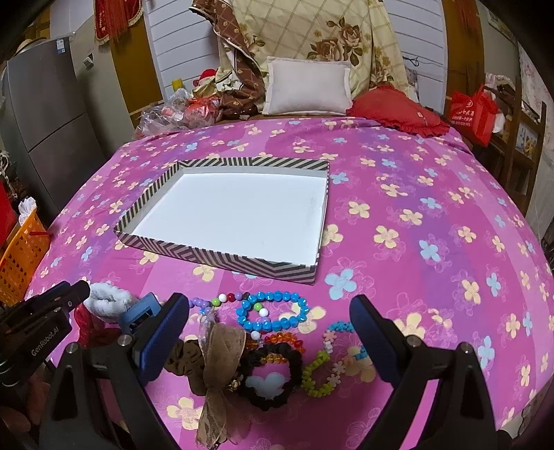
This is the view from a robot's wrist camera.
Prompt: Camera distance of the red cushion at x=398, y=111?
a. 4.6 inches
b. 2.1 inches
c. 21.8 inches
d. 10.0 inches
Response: c

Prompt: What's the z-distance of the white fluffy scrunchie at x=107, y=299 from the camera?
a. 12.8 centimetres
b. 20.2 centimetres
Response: b

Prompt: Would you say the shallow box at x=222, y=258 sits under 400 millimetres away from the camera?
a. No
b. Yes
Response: b

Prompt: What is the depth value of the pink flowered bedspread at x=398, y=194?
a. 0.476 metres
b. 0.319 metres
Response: b

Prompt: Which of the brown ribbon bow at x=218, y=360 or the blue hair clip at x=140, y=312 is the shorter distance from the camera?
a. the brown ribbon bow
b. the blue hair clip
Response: a

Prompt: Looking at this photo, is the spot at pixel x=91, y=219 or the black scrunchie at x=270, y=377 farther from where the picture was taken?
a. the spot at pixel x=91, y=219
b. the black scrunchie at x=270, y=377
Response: a

